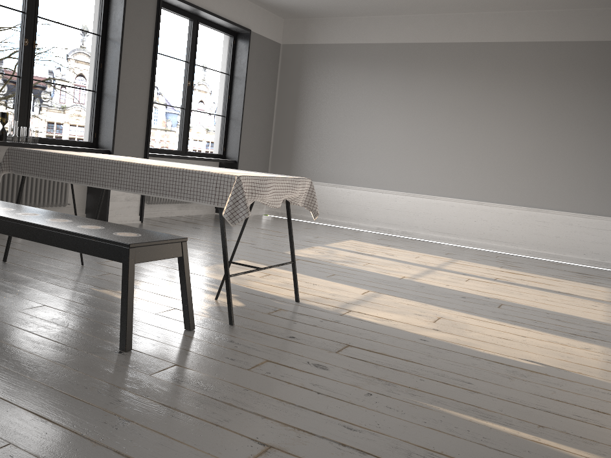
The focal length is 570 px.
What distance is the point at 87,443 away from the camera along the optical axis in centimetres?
173

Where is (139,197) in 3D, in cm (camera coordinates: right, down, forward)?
(-188, -36, 646)

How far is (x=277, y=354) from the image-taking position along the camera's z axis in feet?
8.73

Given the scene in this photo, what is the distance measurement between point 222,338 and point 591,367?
1865 mm

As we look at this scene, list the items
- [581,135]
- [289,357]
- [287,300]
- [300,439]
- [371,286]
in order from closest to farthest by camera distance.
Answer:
[300,439]
[289,357]
[287,300]
[371,286]
[581,135]

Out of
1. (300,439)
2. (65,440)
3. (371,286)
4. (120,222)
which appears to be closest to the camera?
(65,440)

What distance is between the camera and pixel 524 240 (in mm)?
7121

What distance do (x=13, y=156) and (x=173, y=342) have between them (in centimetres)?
197

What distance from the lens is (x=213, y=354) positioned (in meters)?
2.58

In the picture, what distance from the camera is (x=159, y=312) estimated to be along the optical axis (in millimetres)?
3127

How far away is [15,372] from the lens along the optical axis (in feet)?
7.10

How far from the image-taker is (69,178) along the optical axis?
11.4 feet

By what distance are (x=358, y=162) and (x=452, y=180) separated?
1.35 meters

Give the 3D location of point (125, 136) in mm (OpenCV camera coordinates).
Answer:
(-1949, -1007, 6135)

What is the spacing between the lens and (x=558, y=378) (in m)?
2.74

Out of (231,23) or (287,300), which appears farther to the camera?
(231,23)

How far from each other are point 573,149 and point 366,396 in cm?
562

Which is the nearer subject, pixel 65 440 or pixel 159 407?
pixel 65 440

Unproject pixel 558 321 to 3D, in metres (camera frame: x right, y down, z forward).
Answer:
(1.68, 0.61, 3.89)

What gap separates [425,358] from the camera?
2821 mm

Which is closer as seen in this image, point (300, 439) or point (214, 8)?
point (300, 439)

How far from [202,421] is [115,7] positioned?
5.15 m

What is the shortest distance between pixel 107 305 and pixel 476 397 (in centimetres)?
194
